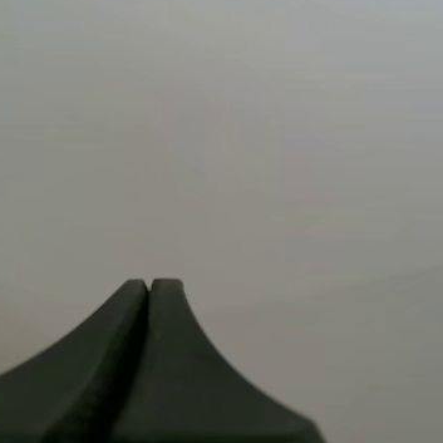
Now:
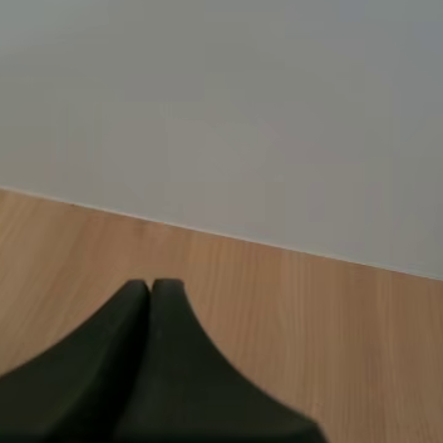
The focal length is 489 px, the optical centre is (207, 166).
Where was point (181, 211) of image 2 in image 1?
out of view
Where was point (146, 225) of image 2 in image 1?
out of view
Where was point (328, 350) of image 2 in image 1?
out of view
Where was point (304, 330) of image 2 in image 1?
out of view
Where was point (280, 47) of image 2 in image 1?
hidden
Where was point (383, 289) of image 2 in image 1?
out of view
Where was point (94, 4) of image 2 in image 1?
hidden
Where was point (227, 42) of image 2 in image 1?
hidden
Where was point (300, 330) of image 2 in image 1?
out of view
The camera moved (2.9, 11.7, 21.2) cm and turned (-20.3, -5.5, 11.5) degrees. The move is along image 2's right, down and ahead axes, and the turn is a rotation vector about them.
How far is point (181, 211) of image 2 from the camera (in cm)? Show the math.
Match in image 1: out of view, so can't triangulate
Estimated depth ≈ 44.2 cm
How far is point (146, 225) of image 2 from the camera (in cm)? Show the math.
Match in image 1: out of view, so can't triangulate
Estimated depth ≈ 45.2 cm
